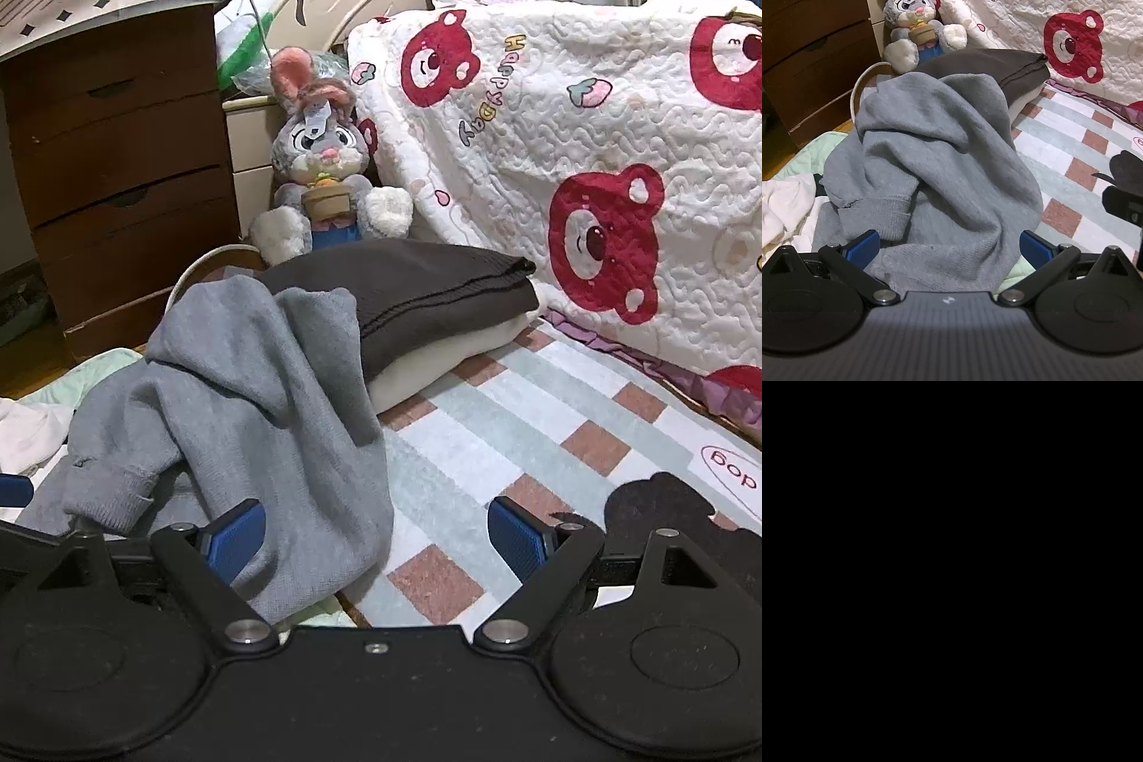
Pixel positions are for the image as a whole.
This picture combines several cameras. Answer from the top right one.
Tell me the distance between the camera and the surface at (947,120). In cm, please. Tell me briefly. The surface at (947,120) sits about 33.8 centimetres away.
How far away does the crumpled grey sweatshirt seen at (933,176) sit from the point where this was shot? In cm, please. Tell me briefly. Maybe 28.9 centimetres.
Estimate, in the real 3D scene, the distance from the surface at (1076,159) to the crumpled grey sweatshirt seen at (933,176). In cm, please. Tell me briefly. Looks like 32.4 centimetres.
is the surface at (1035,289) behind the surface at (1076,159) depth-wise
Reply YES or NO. NO.
